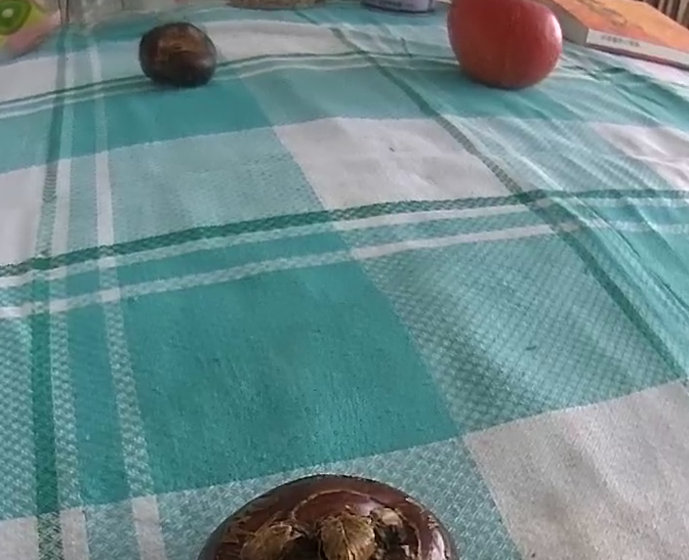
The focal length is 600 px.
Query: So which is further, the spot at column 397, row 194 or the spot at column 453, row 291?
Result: The spot at column 397, row 194.
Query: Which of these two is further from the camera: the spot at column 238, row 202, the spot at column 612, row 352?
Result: The spot at column 238, row 202.
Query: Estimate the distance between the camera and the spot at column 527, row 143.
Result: Approx. 28.0cm.
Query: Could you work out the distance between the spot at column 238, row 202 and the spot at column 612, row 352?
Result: Approx. 13.5cm.
